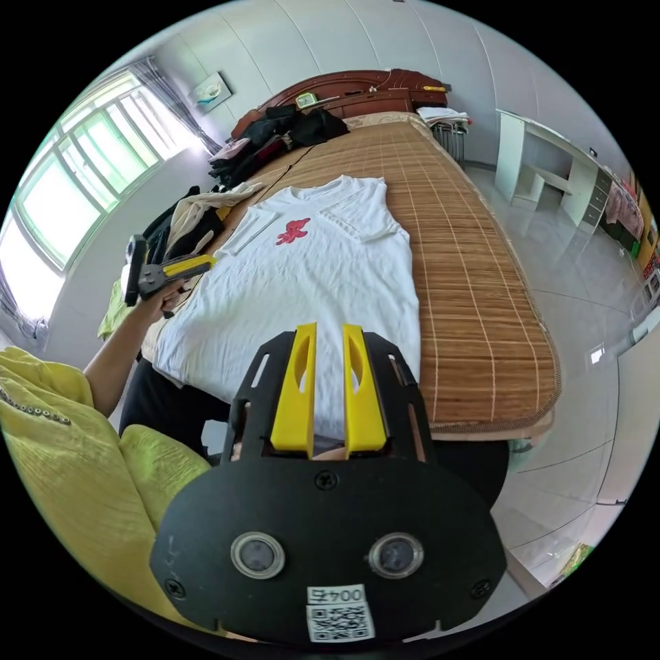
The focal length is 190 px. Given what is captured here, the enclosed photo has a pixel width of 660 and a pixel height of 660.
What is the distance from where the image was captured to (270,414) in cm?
6.7

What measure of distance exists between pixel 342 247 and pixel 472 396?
339mm

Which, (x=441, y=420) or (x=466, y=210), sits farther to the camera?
(x=466, y=210)

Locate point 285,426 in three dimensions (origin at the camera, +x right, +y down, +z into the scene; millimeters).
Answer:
(-17, 33, 64)

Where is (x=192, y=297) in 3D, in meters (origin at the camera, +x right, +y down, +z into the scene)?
(-0.392, -0.107, 0.447)

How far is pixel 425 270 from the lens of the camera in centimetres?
28.2

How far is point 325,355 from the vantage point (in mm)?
239

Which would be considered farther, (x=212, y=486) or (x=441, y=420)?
(x=441, y=420)

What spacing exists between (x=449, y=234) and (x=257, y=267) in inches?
16.62

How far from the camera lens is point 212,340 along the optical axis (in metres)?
0.326

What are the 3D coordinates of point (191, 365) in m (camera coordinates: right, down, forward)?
(-0.281, 0.059, 0.318)

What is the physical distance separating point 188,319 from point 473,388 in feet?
1.844

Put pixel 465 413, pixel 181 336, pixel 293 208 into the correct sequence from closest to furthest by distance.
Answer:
1. pixel 465 413
2. pixel 181 336
3. pixel 293 208

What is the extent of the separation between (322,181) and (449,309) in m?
0.642

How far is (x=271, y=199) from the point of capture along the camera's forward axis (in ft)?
1.889

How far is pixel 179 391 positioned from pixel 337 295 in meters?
0.445

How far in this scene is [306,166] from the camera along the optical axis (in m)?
0.719

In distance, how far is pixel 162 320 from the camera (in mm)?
441

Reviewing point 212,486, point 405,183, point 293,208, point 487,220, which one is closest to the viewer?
point 212,486

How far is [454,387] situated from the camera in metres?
0.180

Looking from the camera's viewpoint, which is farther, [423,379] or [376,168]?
[376,168]

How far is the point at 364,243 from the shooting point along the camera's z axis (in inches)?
13.74

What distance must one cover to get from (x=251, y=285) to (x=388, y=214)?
1.101 feet
